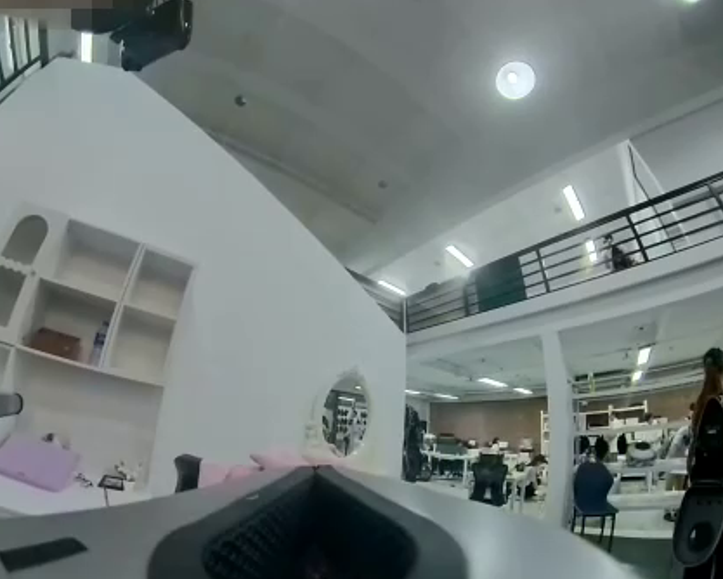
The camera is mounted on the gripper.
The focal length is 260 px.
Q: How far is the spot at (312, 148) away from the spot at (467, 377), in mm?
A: 6264mm
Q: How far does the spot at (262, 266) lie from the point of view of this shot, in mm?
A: 1772mm
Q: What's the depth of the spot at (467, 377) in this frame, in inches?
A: 235.9in
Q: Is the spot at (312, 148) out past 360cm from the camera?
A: yes
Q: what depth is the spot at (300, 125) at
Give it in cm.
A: 502.0cm
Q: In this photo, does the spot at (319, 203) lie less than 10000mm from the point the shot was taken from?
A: yes
